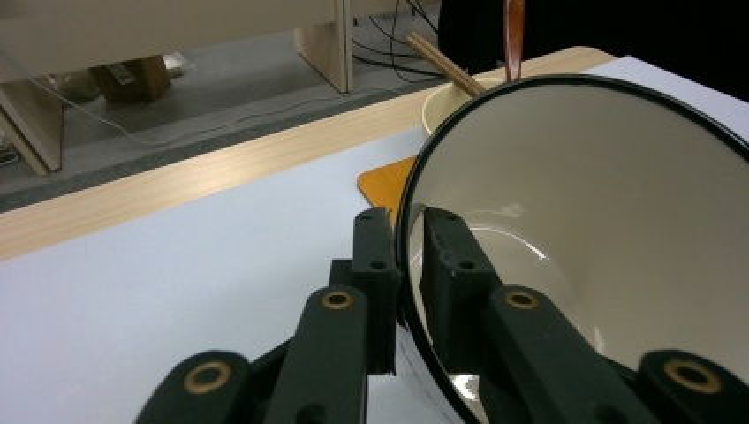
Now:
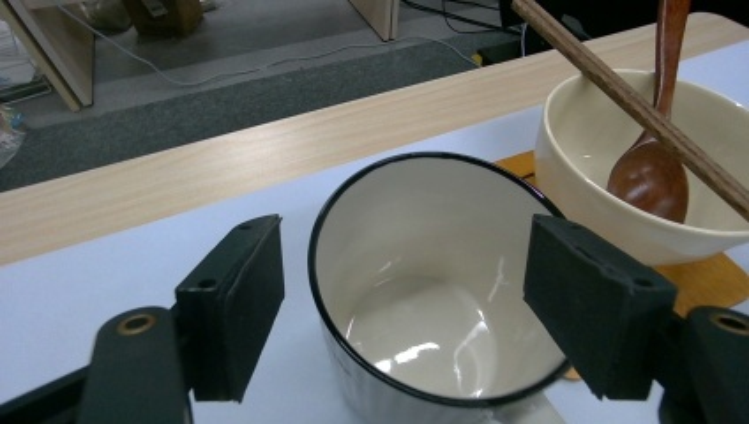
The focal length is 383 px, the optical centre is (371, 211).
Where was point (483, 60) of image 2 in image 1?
hidden
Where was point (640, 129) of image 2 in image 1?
hidden
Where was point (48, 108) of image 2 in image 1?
[14, 175]
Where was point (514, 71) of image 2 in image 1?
[430, 96]
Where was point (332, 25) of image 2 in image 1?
[293, 83]
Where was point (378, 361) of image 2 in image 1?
hidden
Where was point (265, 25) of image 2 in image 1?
[230, 86]
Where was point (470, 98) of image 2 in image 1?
[393, 118]
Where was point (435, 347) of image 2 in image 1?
hidden
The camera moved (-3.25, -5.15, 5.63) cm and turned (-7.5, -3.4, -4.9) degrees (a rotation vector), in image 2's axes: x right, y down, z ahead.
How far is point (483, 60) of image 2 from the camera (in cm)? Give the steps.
Same point in image 1: hidden, so can't triangulate
Depth by eye ≈ 154.3 cm
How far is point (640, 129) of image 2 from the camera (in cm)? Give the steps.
Same point in image 1: hidden, so can't triangulate
Depth by eye ≈ 23.9 cm
